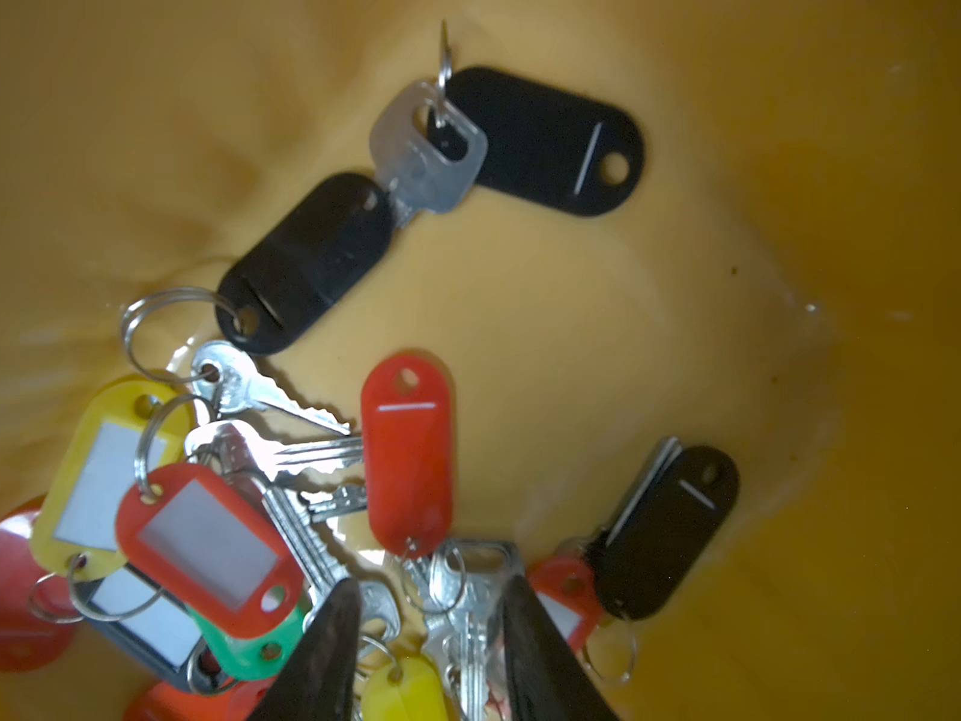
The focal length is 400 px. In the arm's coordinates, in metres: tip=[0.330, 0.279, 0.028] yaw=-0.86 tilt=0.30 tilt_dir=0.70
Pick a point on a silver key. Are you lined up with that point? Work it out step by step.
Silver key: pixel (467, 602)
Spot straight below the gripper: (434, 557)
Error right in the image ≈ 0.010 m
Error up in the image ≈ -0.013 m
Image right, in the arm's axes = (cos(yaw), sin(yaw)) = (cos(-0.86), sin(-0.86)) = (0.652, -0.758)
Image up, in the arm's axes = (-sin(yaw), cos(yaw)) = (0.758, 0.652)
Move = error right × image right + error up × image up = 0.010 × (0.652, -0.758) + (-0.013) × (0.758, 0.652) = (-0.003, -0.016) m
New position = tip + move = (0.330, 0.279) + (-0.003, -0.016) = (0.327, 0.263) m
Length of the move = √((-0.003)² + (-0.016)²) = 0.016 m
Lined up (within 0.02 m)? 0.016 < 0.02, so yes
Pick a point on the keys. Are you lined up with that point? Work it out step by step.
Keys: pixel (215, 536)
Spot straight below the gripper: (434, 557)
Error right in the image ≈ -0.051 m
Error up in the image ≈ 0.011 m
Image right, in the arm's axes = (cos(yaw), sin(yaw)) = (cos(-0.86), sin(-0.86)) = (0.652, -0.758)
Image up, in the arm's axes = (-sin(yaw), cos(yaw)) = (0.758, 0.652)
Move = error right × image right + error up × image up = -0.051 × (0.652, -0.758) + 0.011 × (0.758, 0.652) = (-0.025, 0.046) m
New position = tip + move = (0.330, 0.279) + (-0.025, 0.046) = (0.305, 0.325) m
Length of the move = √((-0.025)² + 0.046²) = 0.052 m
Lined up (within 0.02 m)? 0.052 ≥ 0.02, so no
